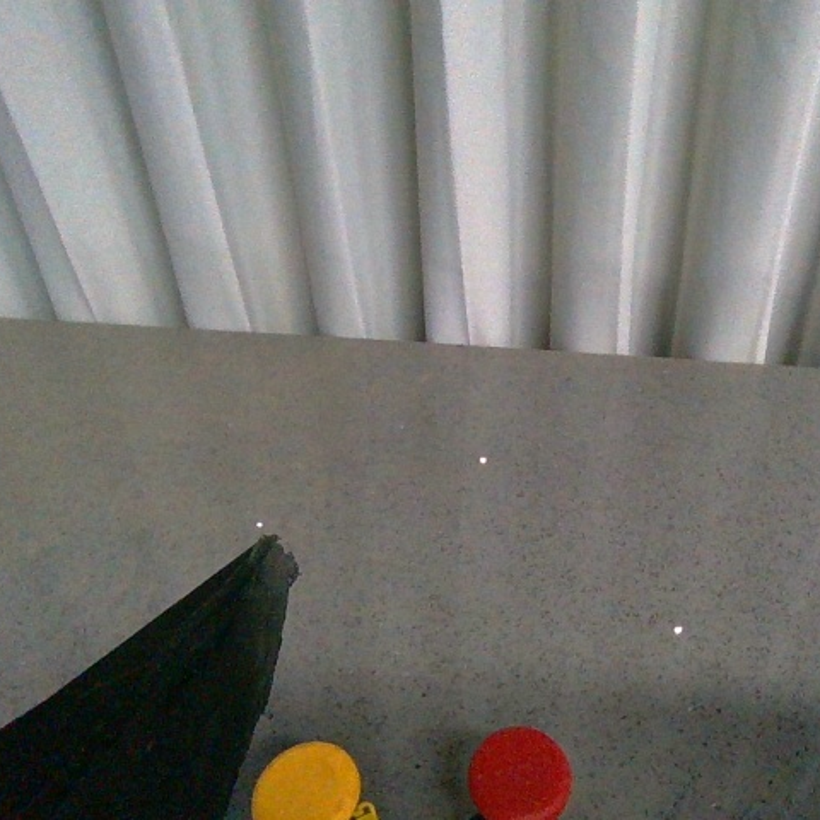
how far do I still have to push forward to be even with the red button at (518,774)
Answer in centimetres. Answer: 7.1 cm.
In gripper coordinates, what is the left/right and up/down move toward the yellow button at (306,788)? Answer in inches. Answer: 3.0 in left, 6.4 in down.
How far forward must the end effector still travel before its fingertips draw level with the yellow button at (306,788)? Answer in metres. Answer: 0.065 m.
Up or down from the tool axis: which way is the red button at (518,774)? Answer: Down.
